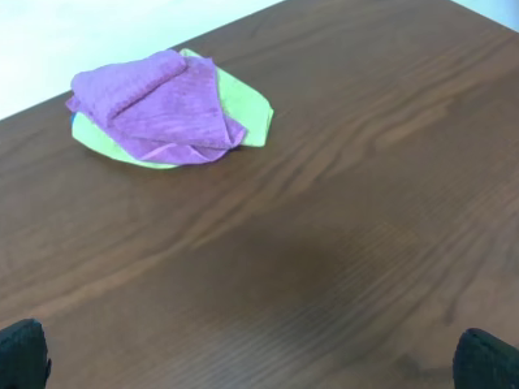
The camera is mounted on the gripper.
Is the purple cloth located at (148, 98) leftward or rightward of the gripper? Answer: left
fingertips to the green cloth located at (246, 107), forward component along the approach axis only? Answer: 41.5 cm
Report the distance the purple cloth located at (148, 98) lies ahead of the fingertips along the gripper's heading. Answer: 39.0 cm
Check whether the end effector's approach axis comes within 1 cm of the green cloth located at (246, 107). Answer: no
